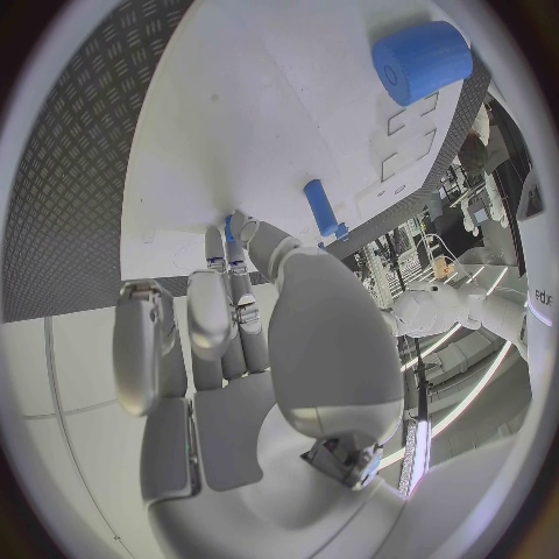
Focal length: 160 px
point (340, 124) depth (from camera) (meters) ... 0.085
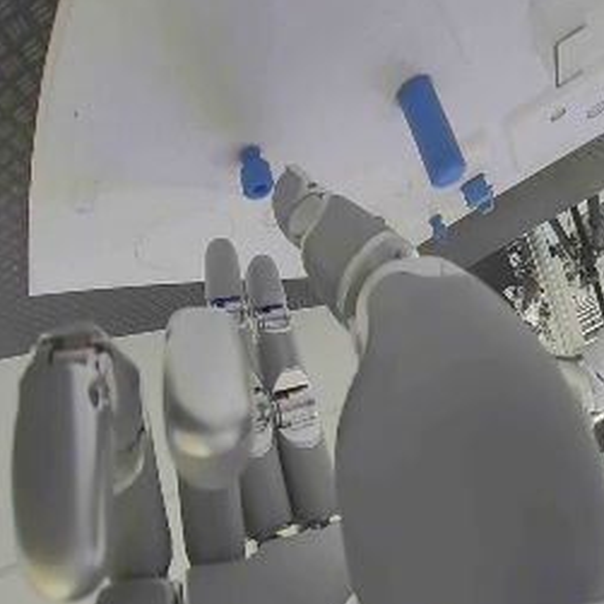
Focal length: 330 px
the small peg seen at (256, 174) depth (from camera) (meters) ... 0.131
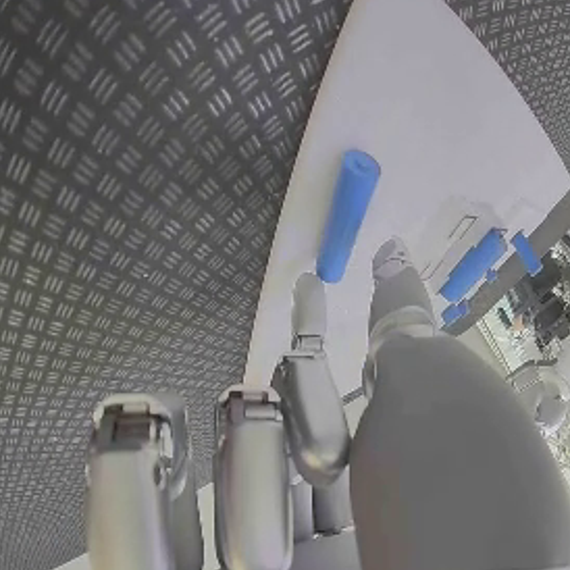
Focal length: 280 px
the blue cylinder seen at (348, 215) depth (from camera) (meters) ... 0.115
